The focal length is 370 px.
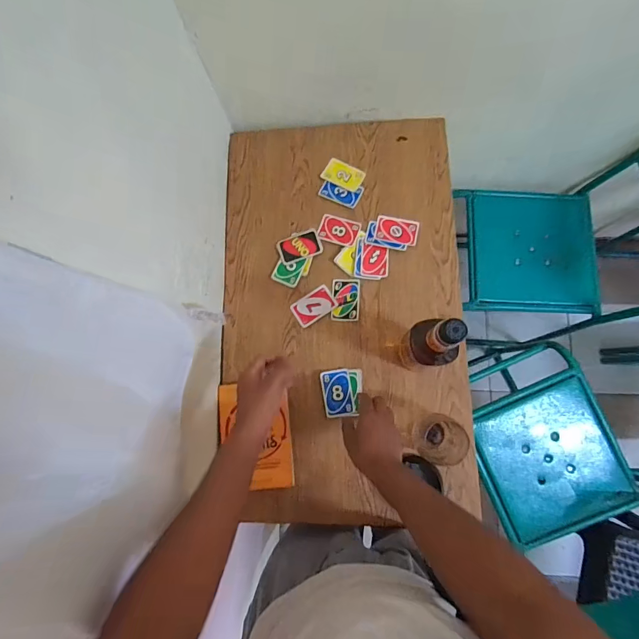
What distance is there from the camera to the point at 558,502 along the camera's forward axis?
89.8 cm

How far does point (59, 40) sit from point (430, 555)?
0.684 meters

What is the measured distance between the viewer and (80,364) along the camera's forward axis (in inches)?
13.33

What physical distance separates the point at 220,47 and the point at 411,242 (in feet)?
1.846

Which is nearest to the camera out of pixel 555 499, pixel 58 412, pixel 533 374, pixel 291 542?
pixel 58 412

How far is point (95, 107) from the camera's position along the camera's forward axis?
439 mm

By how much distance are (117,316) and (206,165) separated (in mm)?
428

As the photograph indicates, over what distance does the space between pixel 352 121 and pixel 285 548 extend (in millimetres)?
872

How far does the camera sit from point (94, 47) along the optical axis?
424 mm

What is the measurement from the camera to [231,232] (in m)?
0.799

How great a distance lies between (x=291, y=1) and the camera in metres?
0.765

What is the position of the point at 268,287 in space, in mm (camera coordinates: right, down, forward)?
(-106, -66, 772)

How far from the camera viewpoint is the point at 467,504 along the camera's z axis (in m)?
0.663

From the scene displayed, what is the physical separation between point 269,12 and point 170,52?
35.4 cm

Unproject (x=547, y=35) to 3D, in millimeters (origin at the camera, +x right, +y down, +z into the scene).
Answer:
(428, -532, 699)

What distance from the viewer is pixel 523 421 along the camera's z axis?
2.985 feet

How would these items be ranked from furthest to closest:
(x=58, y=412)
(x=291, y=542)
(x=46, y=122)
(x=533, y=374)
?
(x=533, y=374), (x=291, y=542), (x=46, y=122), (x=58, y=412)

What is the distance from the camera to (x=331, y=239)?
770 millimetres

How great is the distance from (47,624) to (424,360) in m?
0.505

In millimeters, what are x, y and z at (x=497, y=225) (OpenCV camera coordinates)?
(476, -250, 999)

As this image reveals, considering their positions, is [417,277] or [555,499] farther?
[555,499]

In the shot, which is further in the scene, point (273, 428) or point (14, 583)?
point (273, 428)

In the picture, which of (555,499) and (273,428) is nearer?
(273,428)
